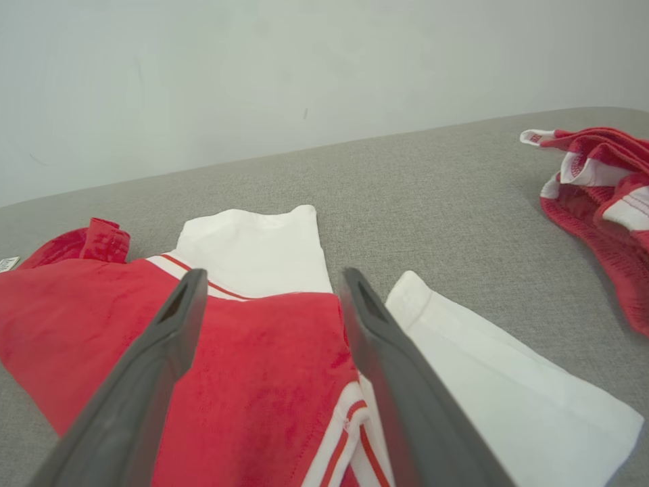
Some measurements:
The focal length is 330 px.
(1) What's the z-distance of the point at (618,273) from the camera? A rough figure will do.
Solution: about 19 cm
(2) Depth of the point at (224,80) from the viewer? A rough figure will do.
Solution: about 52 cm
(3) What's farther from the viewpoint: the point at (368,262) or the point at (240,109)?
Solution: the point at (240,109)
(4) closer one? the point at (582,206) / the point at (247,85)
Solution: the point at (582,206)
(5) How far does the point at (293,265) lie from the point of view of this shot? A rough figure will do.
Solution: about 23 cm
